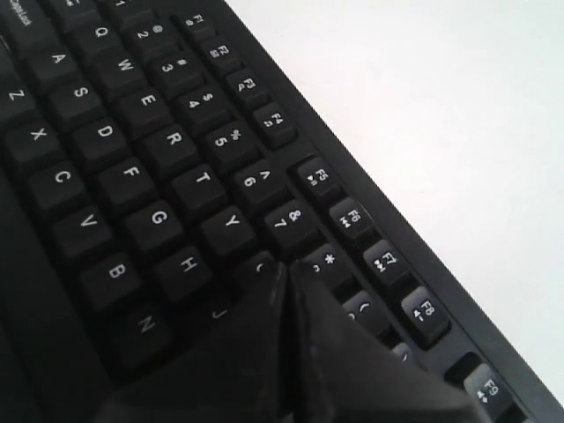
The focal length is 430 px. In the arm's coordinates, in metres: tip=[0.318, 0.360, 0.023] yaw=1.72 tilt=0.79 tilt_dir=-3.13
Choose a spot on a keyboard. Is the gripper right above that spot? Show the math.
Keyboard: pixel (171, 167)
Spot straight below the gripper: (279, 323)
Gap right in the image ≈ -0.039 m
Gap up in the image ≈ 0.051 m
Image right, in the arm's axes = (cos(yaw), sin(yaw)) = (cos(1.72), sin(1.72)) = (-0.149, 0.989)
Image up, in the arm's axes = (-sin(yaw), cos(yaw)) = (-0.989, -0.149)
Move = gap right × image right + gap up × image up = -0.039 × (-0.149, 0.989) + 0.051 × (-0.989, -0.149) = (-0.045, -0.046) m
Target = tip + move = (0.318, 0.360) + (-0.045, -0.046) = (0.273, 0.314) m
Length of the move = √((-0.045)² + (-0.046)²) = 0.064 m
Lined up (within 0.02 m)? 0.064 ≥ 0.02, so no
